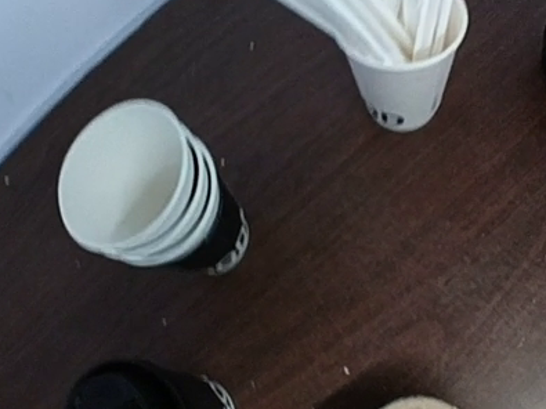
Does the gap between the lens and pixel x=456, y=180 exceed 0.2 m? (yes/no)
Yes

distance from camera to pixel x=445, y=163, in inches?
Approximately 13.7 in

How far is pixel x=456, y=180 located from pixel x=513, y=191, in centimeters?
Approximately 4.6 cm

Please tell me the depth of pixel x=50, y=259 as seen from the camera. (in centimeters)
Approximately 42.1 cm

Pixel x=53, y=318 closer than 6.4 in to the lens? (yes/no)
No

